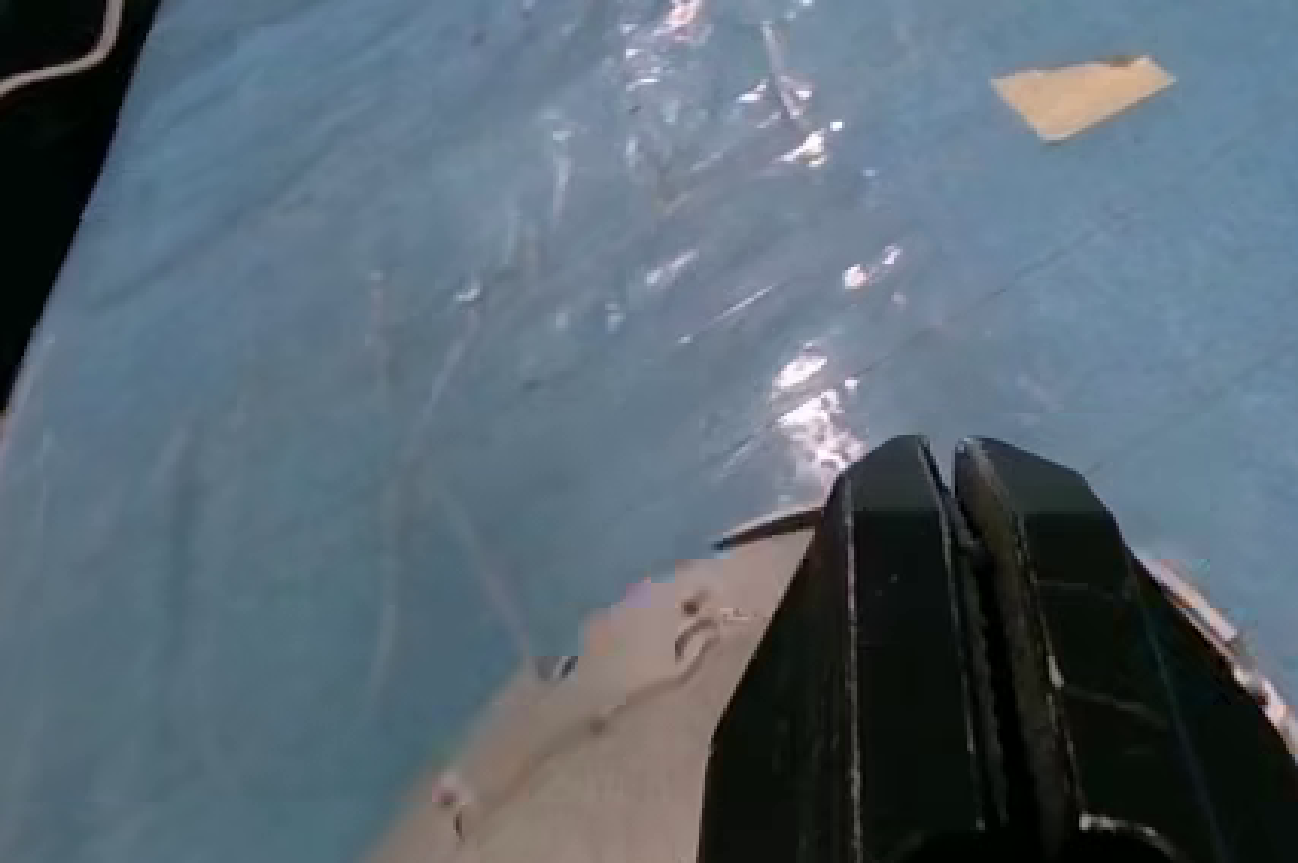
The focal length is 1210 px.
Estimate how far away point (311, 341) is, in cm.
28.8
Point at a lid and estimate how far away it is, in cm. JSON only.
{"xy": [566, 849], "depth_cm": 11.2}
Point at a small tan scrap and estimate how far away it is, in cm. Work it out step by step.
Position in the image: (1080, 95)
Edge pixels: (1013, 109), (1164, 90)
Apparent size = √((1164 − 1013)² + (109 − 90)²) = 152 px
Physical size ≈ 2.7 cm
Distance from the camera = focal length × physical size ÷ apparent size = 1210 × 2.7 ÷ 152 = 21.5 cm
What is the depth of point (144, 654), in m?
0.237
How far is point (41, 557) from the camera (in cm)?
28.2
